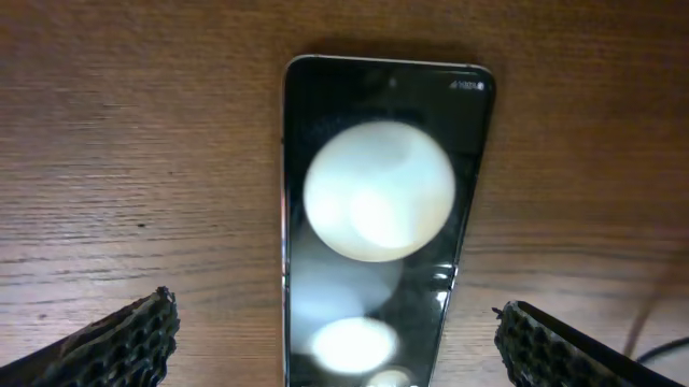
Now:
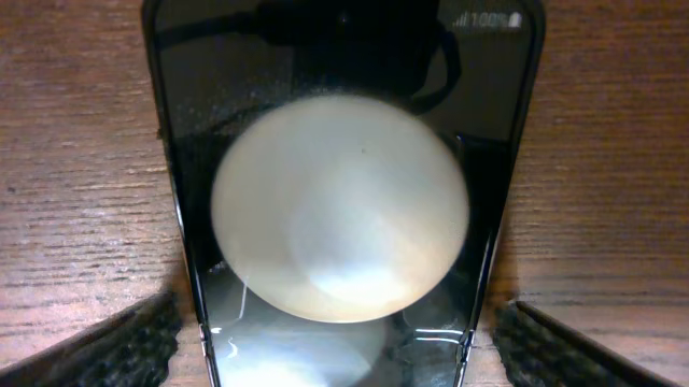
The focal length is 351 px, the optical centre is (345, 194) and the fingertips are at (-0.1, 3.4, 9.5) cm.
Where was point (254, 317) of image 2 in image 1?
[321, 259]
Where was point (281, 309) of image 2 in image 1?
[338, 252]
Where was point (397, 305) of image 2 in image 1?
[410, 250]
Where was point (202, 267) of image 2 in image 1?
[296, 225]
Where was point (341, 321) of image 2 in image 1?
[374, 260]
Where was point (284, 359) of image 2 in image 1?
[336, 287]
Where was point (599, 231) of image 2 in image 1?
[528, 205]
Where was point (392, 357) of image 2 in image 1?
[405, 287]
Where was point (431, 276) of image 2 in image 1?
[431, 229]
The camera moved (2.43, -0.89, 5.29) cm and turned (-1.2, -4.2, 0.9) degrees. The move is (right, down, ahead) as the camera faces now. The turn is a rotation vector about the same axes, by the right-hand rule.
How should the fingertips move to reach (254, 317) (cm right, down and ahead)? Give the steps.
In image 1: (321, 259)
Lens distortion: small
Without the rotation = (321, 259) rotated by (1.2, 4.2, -0.9) degrees = (348, 251)
Parallax in x = 348 - 254 = 94 px
Pixels from centre = 348 - 345 = 3 px
Depth = (focal length * move right - pixels from centre * move ahead) / parallax = (351 * 2.43 - 3 * 5.29) / 94 = (852.93 - 15.87) / 94 = 837.06 / 94 = 8.9 cm
Right of the camera = (x - centre x) * depth / focal length = (254 - 345) * 8.9 / 351 = -2.3 cm
Down from the camera = (y - centre y) * depth / focal length = (317 - 194) * 8.9 / 351 = 3.1 cm
Offset = (right, down, depth) - fingertips = (-2.3, 3.1, 8.9) - (-0.1, 3.4, 9.5) = (-2.2, -0.3, -0.6) cm
Is that point where the fingertips would close? maybe
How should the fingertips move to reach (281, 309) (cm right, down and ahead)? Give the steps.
In image 1: (338, 252)
Lens distortion: small
Without the rotation = (338, 252) rotated by (1.2, 4.2, -0.9) degrees = (365, 244)
Parallax in x = 365 - 281 = 84 px
Pixels from centre = 365 - 345 = 20 px
Depth = (focal length * move right - pixels from centre * move ahead) / parallax = (351 * 2.43 - 20 * 5.29) / 84 = (852.93 - 105.8) / 84 = 747.13 / 84 = 8.9 cm
Right of the camera = (x - centre x) * depth / focal length = (281 - 345) * 8.9 / 351 = -1.6 cm
Down from the camera = (y - centre y) * depth / focal length = (309 - 194) * 8.9 / 351 = 2.9 cm
Offset = (right, down, depth) - fingertips = (-1.6, 2.9, 8.9) - (-0.1, 3.4, 9.5) = (-1.5, -0.5, -0.6) cm
Is that point where the fingertips would close? yes
